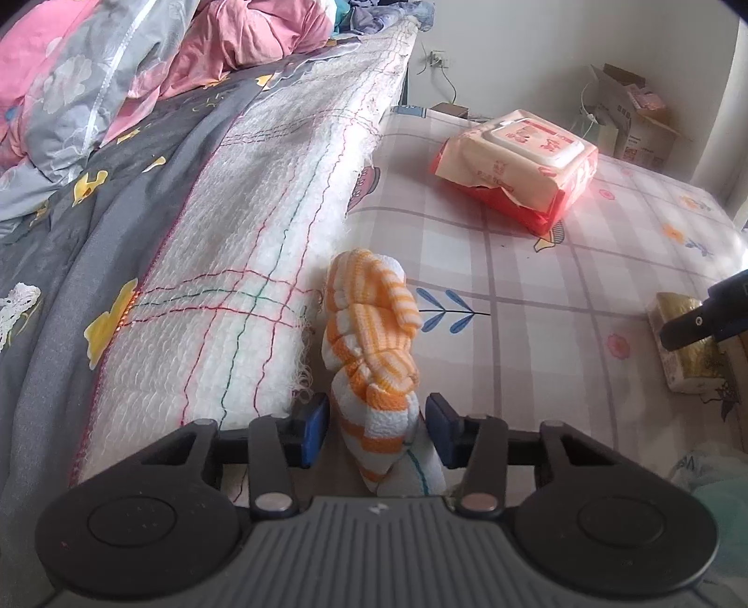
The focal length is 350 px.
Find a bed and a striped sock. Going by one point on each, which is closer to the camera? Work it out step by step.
Bed: pixel (197, 262), depth ~ 17.6 cm
Striped sock: pixel (370, 346), depth ~ 15.0 cm
Comparison: 15.0 < 17.6
Closer: striped sock
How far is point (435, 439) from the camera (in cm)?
11.9
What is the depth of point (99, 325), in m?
0.163
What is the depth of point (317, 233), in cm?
19.7
